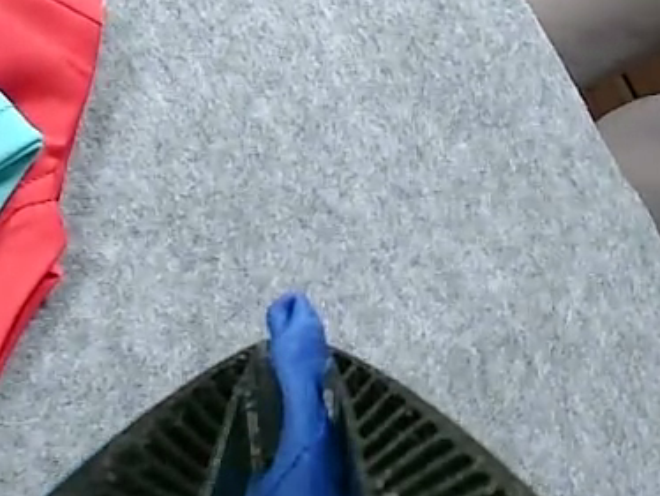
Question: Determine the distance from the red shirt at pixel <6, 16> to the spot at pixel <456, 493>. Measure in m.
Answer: 0.165 meters.

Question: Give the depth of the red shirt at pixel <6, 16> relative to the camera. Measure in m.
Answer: 0.200 meters.

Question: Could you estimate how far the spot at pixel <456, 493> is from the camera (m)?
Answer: 0.100 meters.

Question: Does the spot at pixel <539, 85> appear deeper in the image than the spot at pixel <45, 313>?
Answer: Yes.

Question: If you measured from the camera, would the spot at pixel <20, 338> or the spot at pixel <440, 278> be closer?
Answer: The spot at pixel <20, 338>.

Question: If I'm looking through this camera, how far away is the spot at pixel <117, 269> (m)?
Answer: 0.233 meters.

